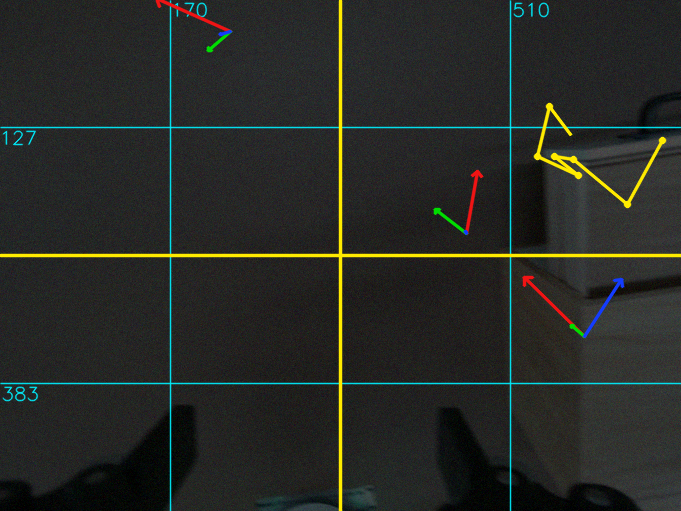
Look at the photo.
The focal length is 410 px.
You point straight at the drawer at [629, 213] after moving two hundred ninety-seven millimetres to the right and eighty-seven millimetres up.
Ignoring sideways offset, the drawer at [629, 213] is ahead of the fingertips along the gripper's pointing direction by two hundred fifty-five millimetres.
